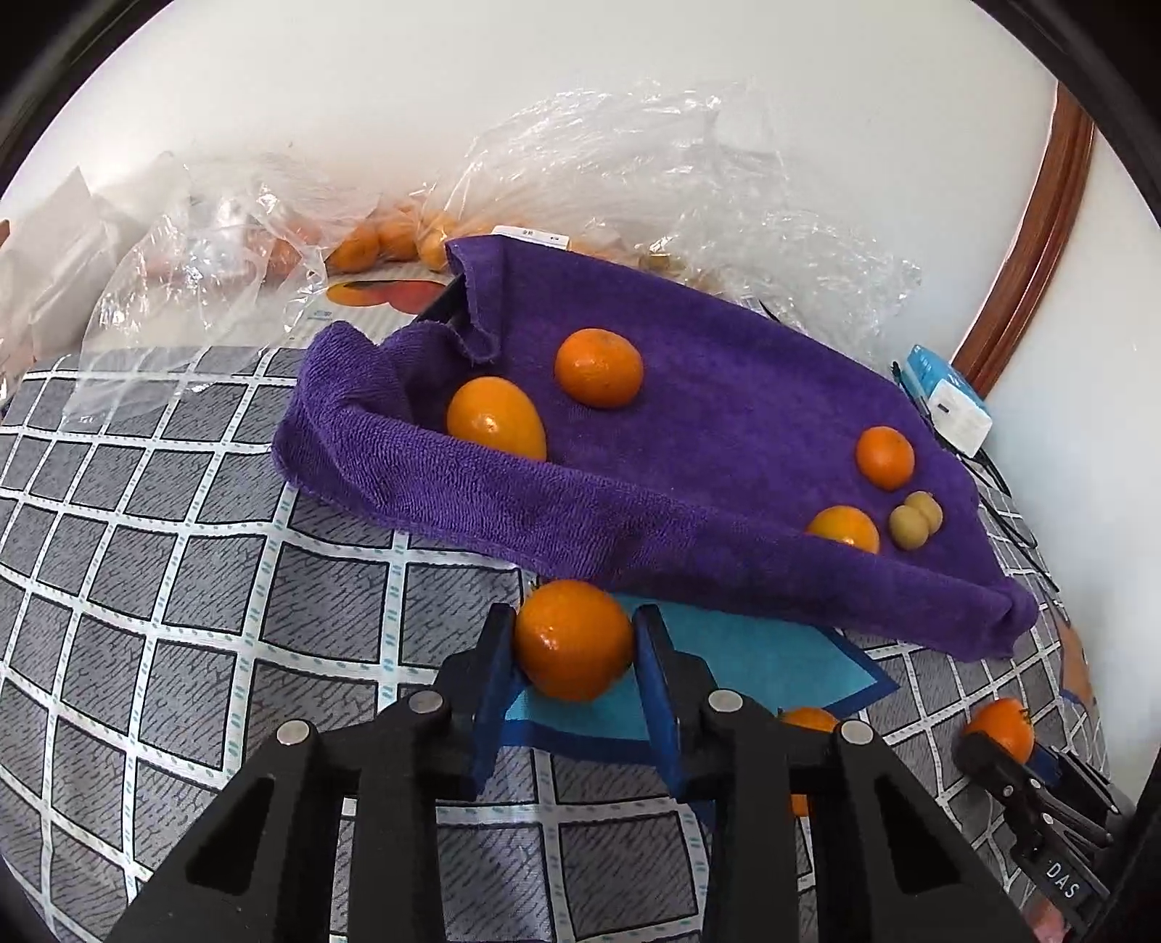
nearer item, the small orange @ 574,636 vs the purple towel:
small orange
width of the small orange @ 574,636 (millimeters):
29
